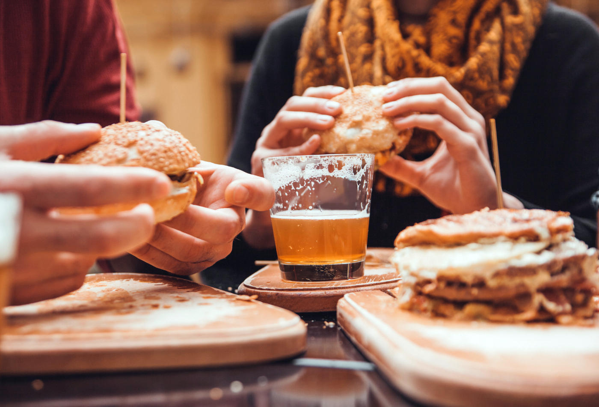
Now find how far the toasted bun at (489, 227) is from the sesame seed bun at (145, 155). No need to be exact. About 0.23 m.
If you measured the toasted bun at (489, 227) with a tape, what would you get along its longest side? No need to be exact. Around 0.11 m long.
Check whether the width of the glass of beer at (321, 214) is under 0.034 m. Return a boolean. false
The wooden skewer at (496, 164) or the toasted bun at (489, 227), farther from camera? Looks like the wooden skewer.
how far away is the glass of beer at (321, 214) from the camera in this shot
No need to be exact. It's about 0.54 m away.
How long is the sesame seed bun at (145, 155) please? No need to be exact. I'd say 0.09 m.
